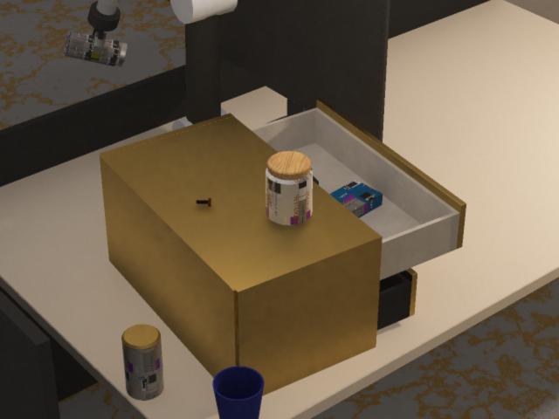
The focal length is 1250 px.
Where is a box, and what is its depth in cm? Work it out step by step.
Location: (358, 197)
Opposite edges: (345, 185), (374, 208)
Apparent size = √((374 − 345)² + (208 − 185)²) = 37 px
Real size ≈ 7.4 cm
Depth = focal length × real size / apparent size = 1250 × 7.4 / 37 = 250.0 cm
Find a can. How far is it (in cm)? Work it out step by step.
Location: (142, 361)
Opposite edges: (139, 324), (146, 399)
Apparent size = √((146 − 139)² + (399 − 324)²) = 75 px
Real size ≈ 13.3 cm
Depth = focal length × real size / apparent size = 1250 × 13.3 / 75 = 221.7 cm
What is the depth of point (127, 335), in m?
2.110
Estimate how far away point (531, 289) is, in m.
2.448
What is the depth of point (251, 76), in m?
2.878
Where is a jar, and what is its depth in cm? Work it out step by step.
Location: (288, 188)
Opposite edges: (289, 151), (289, 225)
Apparent size = 225 − 151 = 74 px
Real size ≈ 12.8 cm
Depth = focal length × real size / apparent size = 1250 × 12.8 / 74 = 216.2 cm
